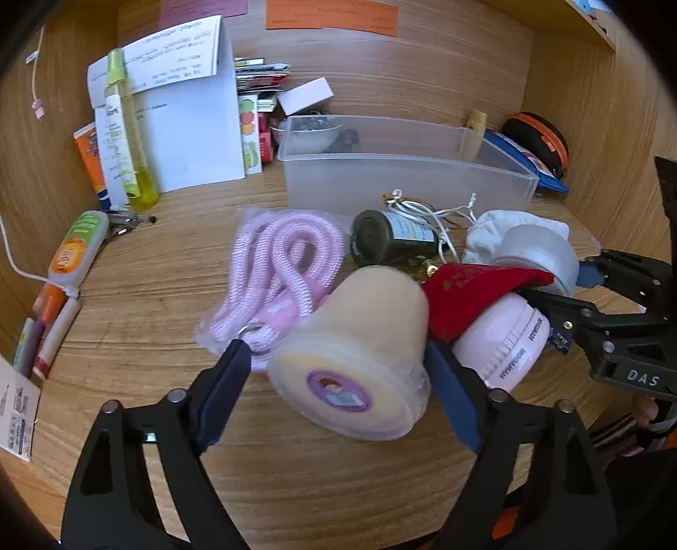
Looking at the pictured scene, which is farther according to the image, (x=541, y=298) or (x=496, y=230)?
(x=496, y=230)

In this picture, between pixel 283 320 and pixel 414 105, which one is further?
pixel 414 105

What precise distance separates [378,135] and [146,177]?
0.308m

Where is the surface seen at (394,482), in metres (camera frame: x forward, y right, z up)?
(0.097, 0.028, -0.104)

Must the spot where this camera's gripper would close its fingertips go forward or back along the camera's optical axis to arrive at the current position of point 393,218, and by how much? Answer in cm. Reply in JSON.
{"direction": "forward", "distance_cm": 3.3}

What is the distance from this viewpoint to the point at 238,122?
0.257 m

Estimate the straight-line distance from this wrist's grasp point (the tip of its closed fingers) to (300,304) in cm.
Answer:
2.8

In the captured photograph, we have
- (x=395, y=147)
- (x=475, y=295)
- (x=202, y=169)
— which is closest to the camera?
(x=475, y=295)

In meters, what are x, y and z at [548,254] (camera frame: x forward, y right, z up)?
(0.112, 0.118, 0.011)

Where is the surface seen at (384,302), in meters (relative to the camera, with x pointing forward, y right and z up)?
(0.105, 0.019, -0.012)

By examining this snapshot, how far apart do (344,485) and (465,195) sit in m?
0.247

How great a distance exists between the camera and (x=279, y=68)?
10.23 inches

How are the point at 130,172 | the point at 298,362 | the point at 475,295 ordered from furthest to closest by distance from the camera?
1. the point at 130,172
2. the point at 475,295
3. the point at 298,362

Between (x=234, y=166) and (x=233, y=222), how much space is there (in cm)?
10.8

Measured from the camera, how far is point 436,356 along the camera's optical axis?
0.096m

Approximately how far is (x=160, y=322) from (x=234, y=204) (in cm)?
15.7

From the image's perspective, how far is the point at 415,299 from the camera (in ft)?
0.379

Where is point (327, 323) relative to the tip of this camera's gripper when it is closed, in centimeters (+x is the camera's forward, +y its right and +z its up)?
(-3.8, -0.4, 1.7)

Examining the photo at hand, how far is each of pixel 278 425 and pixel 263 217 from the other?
5.46 inches

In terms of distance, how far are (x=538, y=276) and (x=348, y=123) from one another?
0.289 meters

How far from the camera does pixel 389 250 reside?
16.1 cm

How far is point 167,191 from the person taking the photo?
11.43 inches

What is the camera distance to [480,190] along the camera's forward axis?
0.215 m

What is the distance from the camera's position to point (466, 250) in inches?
7.65

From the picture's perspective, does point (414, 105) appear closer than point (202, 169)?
No

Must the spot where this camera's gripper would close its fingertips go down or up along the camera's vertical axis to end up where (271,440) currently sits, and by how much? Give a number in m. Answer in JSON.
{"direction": "down", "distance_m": 0.051}

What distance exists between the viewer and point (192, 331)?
153mm
